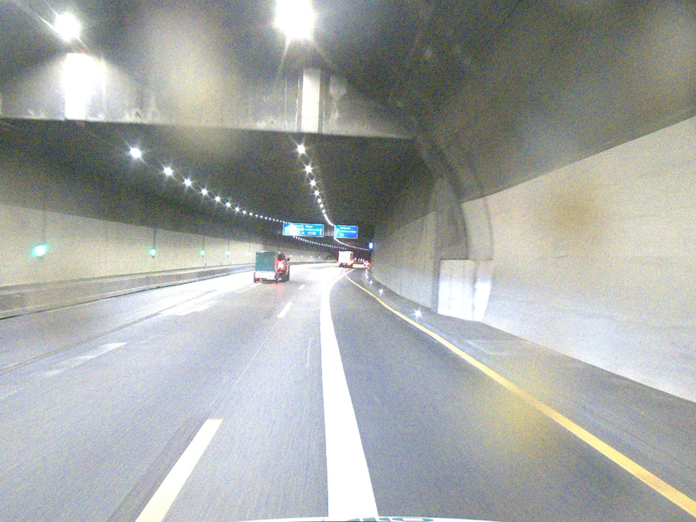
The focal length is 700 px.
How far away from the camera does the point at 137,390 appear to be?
8028mm

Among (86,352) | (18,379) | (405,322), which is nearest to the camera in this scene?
(18,379)

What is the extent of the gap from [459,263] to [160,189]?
28265 millimetres

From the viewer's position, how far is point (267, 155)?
86.2 feet

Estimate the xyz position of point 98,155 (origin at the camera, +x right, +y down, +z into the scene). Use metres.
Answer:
(-10.04, -4.02, 28.10)

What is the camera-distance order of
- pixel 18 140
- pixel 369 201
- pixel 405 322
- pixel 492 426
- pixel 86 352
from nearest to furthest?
pixel 492 426 < pixel 86 352 < pixel 405 322 < pixel 18 140 < pixel 369 201

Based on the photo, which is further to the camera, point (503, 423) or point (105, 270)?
point (105, 270)

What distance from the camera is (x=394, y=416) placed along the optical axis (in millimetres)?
6791

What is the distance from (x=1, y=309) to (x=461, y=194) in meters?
12.1

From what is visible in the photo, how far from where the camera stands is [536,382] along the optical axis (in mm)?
8538

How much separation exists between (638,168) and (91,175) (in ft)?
103

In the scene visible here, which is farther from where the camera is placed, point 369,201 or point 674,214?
point 369,201

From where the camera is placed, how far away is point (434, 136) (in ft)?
62.4

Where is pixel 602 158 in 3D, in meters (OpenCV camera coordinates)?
(3.71, -1.42, 10.28)

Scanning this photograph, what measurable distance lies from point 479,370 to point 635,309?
88.2 inches

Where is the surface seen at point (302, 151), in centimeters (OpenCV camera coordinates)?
(-149, -347, 2327)

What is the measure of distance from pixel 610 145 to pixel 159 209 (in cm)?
4480

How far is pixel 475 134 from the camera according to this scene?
15775 mm

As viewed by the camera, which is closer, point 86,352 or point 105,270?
point 86,352

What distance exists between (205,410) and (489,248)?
1218cm

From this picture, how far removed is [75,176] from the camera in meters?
33.7

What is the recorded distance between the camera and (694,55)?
286 inches

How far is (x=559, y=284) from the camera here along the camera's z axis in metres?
12.6
